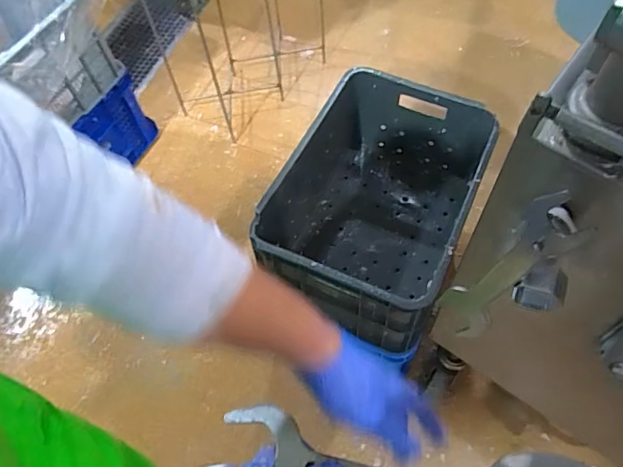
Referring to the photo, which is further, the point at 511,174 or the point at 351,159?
the point at 351,159

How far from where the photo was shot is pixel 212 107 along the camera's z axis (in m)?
1.719

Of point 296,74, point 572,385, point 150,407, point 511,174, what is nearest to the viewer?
point 511,174

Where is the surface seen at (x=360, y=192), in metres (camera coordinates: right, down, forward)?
(0.126, -0.103, 1.258)

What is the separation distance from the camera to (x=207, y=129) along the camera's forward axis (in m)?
1.676

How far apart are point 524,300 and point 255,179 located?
1.094 m

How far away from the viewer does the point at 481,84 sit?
181.7cm

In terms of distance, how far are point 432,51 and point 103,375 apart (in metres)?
1.576

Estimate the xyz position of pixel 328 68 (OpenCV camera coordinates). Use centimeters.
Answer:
(6.5, -60.7, 182.9)

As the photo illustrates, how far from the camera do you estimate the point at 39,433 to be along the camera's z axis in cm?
54.8

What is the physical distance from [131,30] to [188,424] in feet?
4.578

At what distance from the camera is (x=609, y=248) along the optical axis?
527mm

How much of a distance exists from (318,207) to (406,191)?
236mm

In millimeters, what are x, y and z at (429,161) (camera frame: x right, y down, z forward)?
(303, -184, 1254)

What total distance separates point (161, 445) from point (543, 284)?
3.231ft

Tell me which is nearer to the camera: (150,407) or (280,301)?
(280,301)

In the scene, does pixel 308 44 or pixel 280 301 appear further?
pixel 308 44

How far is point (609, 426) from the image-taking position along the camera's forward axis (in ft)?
2.423

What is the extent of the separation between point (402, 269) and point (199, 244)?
0.804 meters

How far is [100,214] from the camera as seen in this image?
33.4 centimetres

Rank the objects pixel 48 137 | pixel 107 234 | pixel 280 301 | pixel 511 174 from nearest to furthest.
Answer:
pixel 48 137
pixel 107 234
pixel 280 301
pixel 511 174

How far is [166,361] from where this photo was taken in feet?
4.251

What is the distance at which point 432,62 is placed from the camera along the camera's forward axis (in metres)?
1.865
